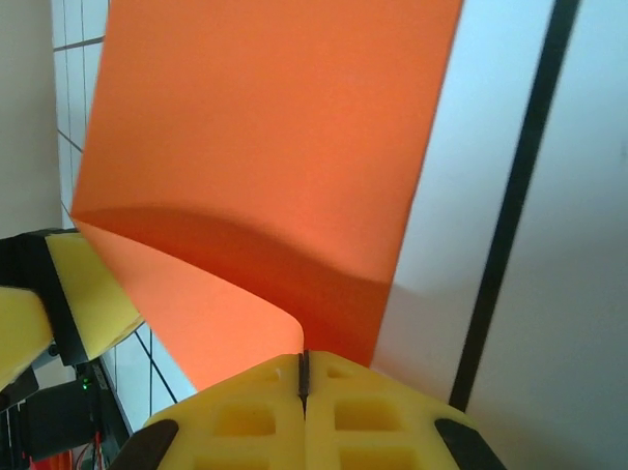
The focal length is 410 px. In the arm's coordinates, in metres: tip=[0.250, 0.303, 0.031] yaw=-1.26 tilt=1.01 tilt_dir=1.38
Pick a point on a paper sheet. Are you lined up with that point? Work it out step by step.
Paper sheet: pixel (276, 128)
Where the gripper would land, going straight down: (363, 358)
Offset right in the image: about -0.022 m
Offset up in the image: about 0.061 m
Image right, in the arm's axes = (cos(yaw), sin(yaw)) = (cos(-1.26), sin(-1.26)) = (0.306, -0.952)
Image up, in the arm's axes = (-sin(yaw), cos(yaw)) = (0.952, 0.306)
Move = offset right * image right + offset up * image up = -0.022 * (0.306, -0.952) + 0.061 * (0.952, 0.306) = (0.051, 0.040) m
Target = tip + move = (0.250, 0.303) + (0.051, 0.040) = (0.301, 0.343) m
Distance to move = sqrt(0.051^2 + 0.040^2) = 0.065 m
Lined up (within 0.02 m)? 0.065 >= 0.02, so no
